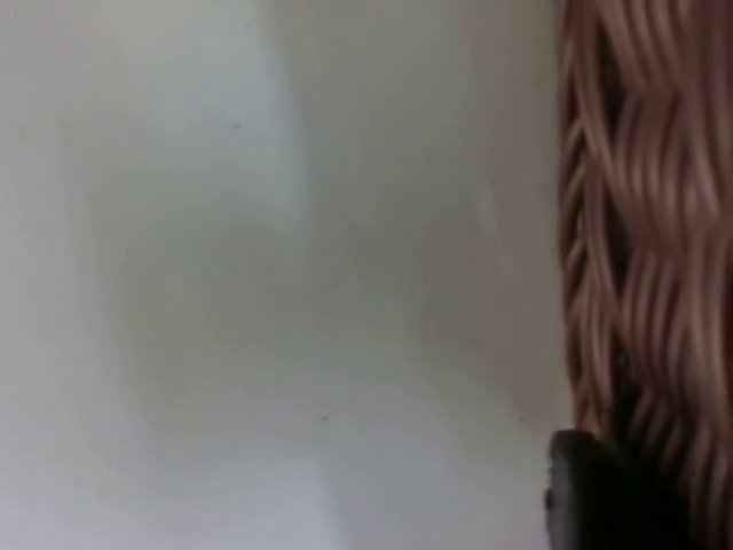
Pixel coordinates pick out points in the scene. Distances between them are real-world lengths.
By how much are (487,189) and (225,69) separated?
0.052 m

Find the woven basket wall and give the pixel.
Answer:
[641, 229]

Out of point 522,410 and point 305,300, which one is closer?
point 305,300

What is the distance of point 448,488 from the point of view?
14.4cm

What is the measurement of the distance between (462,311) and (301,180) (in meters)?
0.041

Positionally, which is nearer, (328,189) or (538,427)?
(328,189)

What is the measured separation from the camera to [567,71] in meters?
0.128

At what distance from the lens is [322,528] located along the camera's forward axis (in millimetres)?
137

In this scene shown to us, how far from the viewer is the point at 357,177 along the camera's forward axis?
0.124 meters

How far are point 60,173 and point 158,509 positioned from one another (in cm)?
6.0

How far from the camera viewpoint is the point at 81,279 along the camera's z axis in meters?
0.113

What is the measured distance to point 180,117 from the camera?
11.3 centimetres

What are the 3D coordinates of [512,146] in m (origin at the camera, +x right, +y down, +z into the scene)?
(0.027, -0.027, 0.133)

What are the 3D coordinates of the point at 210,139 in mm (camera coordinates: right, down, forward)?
(-26, -24, 115)

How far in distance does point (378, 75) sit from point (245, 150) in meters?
0.027

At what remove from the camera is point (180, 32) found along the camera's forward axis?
11.0 centimetres

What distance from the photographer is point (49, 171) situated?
10.8 cm
